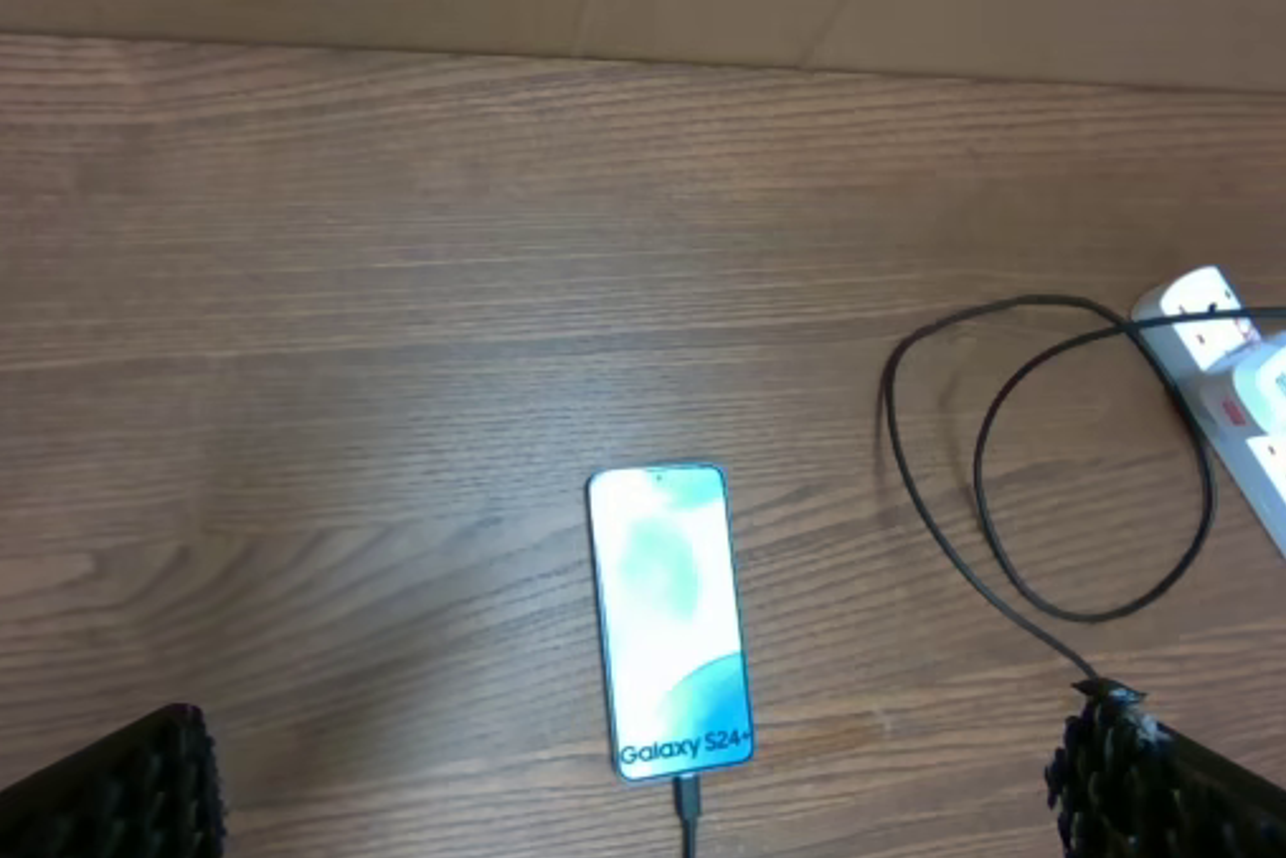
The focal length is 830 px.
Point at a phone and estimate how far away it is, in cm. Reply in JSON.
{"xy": [658, 506], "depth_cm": 43.6}
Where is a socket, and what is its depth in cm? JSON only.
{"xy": [1284, 465], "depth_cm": 52.7}
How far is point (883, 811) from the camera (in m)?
0.455
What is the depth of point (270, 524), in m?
0.396
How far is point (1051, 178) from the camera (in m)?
0.544
